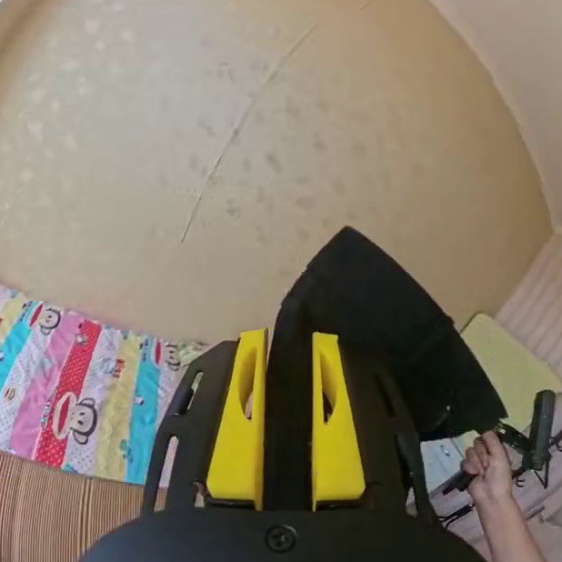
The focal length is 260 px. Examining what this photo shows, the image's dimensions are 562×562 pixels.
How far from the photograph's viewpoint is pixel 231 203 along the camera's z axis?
106.7 centimetres

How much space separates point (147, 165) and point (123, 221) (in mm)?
244

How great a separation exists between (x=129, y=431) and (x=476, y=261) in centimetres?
230.3

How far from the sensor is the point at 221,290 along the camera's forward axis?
121.2cm

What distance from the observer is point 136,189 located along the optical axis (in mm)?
926

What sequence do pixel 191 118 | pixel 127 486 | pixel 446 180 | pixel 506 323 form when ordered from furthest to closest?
1. pixel 506 323
2. pixel 446 180
3. pixel 191 118
4. pixel 127 486

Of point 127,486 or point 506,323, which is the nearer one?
point 127,486

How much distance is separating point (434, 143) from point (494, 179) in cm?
63.6

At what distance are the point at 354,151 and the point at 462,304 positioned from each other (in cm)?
148.8

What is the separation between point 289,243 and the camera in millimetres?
1211

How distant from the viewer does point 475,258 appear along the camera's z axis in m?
1.573

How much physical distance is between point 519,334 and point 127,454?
9.446ft

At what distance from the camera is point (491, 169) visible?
1297 mm

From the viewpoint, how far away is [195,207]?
1030mm

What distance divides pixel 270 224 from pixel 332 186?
1.091 ft

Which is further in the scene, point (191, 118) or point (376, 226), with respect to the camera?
point (376, 226)

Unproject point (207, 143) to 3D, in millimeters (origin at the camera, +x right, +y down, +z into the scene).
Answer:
(-288, -554, 940)

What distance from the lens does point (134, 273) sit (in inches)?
41.51

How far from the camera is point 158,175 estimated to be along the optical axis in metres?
0.935

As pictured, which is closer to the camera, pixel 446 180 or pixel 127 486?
pixel 127 486

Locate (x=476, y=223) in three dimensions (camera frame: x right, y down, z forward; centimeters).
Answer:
(131.8, -46.4, 144.9)

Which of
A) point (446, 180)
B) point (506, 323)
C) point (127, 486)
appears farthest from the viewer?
point (506, 323)

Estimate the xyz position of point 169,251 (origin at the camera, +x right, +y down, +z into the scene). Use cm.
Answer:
(-48.1, -14.1, 106.9)
